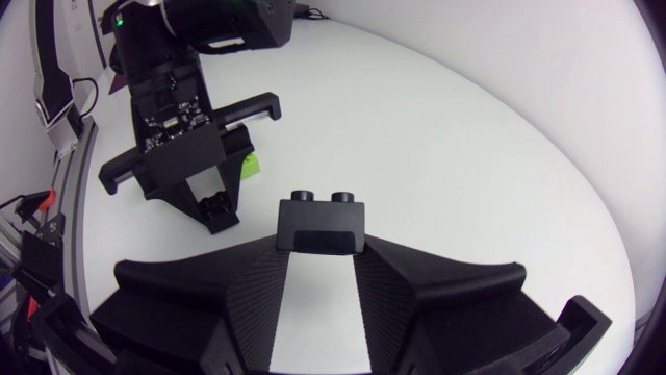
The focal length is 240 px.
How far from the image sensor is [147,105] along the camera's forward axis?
0.101m

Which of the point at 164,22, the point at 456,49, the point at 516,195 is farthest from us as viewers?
the point at 456,49

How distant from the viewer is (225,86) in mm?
407

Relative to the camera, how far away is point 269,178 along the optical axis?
0.260m

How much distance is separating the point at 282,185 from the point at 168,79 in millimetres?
170

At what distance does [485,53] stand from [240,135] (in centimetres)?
63.1

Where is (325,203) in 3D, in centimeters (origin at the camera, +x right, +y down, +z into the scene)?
(0.0, 1.1, 9.5)

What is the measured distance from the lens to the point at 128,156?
13.2 cm

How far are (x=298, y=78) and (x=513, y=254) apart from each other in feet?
1.482

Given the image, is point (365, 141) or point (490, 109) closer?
point (365, 141)

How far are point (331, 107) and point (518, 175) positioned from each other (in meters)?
0.330

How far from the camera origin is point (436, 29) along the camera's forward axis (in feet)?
1.760

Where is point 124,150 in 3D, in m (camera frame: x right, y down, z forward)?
(-0.325, -0.040, 0.282)

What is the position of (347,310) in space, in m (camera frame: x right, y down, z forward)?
(0.019, 0.111, 0.171)

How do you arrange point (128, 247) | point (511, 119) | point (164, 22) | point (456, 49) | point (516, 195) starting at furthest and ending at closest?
1. point (456, 49)
2. point (511, 119)
3. point (516, 195)
4. point (128, 247)
5. point (164, 22)

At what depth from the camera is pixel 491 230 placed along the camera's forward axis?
0.223 meters

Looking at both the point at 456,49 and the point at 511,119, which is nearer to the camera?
the point at 511,119

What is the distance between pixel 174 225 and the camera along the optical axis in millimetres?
210

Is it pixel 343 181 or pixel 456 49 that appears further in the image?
pixel 456 49

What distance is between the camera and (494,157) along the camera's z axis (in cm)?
31.2

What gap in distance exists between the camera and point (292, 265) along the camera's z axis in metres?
0.197

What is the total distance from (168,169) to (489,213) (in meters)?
0.320

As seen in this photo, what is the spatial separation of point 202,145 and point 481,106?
21.09 inches
